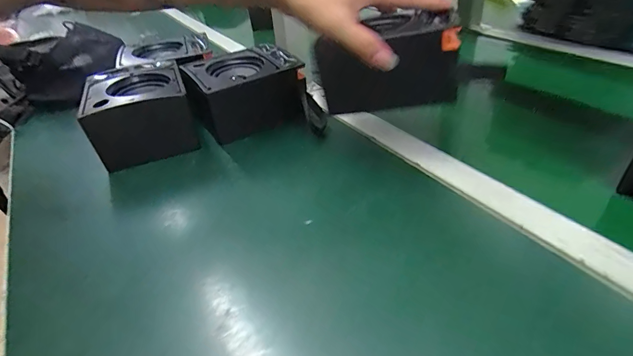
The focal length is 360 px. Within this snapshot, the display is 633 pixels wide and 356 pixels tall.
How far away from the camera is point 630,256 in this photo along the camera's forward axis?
28.7 cm

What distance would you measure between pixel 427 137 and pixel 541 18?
1.696 feet

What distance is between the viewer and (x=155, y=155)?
0.459m

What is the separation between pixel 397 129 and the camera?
453mm

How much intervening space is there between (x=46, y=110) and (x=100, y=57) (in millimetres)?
125

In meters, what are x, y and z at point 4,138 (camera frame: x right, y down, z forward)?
(-0.473, -0.059, 0.546)

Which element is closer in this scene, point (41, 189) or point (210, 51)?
point (210, 51)

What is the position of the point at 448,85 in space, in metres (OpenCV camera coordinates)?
(0.136, -0.095, 0.369)

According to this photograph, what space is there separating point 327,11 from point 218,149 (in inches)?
9.08

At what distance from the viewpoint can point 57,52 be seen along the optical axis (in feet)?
1.983

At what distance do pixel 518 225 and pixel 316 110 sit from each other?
0.275 metres

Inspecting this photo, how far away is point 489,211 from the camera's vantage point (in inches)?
13.81

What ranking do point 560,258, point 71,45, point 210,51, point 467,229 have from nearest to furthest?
point 560,258
point 467,229
point 210,51
point 71,45

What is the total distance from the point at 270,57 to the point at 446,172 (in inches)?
10.88

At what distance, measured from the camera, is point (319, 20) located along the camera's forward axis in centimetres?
34.1

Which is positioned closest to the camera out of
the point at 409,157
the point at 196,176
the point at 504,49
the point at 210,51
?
the point at 409,157

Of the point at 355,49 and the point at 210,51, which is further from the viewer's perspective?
the point at 210,51

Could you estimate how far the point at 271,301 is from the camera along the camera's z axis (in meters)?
0.615

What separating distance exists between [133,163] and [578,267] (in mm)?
475

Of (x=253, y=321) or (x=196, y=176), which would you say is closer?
(x=196, y=176)

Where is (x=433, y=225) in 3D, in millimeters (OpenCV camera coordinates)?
(134, 54, 410)

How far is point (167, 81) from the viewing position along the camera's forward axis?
1.531ft

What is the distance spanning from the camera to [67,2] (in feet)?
1.142
